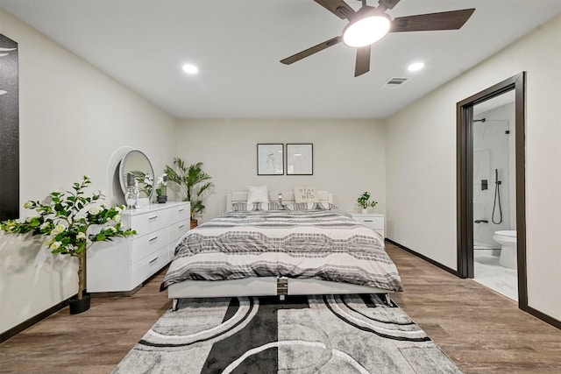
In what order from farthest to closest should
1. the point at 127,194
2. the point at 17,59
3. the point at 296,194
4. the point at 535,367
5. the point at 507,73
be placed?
the point at 296,194 > the point at 127,194 > the point at 507,73 > the point at 17,59 > the point at 535,367

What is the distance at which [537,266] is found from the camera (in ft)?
6.85

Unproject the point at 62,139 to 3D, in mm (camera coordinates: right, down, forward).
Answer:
(-2060, -448, 2340)

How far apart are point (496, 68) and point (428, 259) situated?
2.49 m

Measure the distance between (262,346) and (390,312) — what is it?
1.16 metres

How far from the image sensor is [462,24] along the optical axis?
5.04 feet

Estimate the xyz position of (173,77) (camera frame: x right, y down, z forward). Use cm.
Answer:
(-128, -132, 298)

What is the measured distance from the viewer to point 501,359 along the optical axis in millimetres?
1578

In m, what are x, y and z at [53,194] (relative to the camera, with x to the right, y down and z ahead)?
(-1.89, 0.06, 2.06)

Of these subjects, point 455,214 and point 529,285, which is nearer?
point 529,285

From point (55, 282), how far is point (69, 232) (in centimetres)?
53

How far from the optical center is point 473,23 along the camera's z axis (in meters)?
2.01

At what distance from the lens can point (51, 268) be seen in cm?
220

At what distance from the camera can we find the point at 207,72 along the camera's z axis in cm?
284

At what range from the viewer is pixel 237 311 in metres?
2.17

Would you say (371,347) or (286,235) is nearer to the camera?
(371,347)

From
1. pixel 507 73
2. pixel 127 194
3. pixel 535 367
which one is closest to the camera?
pixel 535 367

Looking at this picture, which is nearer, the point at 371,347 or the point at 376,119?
the point at 371,347

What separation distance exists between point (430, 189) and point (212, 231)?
3081mm

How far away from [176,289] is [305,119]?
3807 mm

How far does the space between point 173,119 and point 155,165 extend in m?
1.17

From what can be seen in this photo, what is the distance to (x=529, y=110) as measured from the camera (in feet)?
7.15

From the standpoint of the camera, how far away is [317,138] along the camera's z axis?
4.96 m
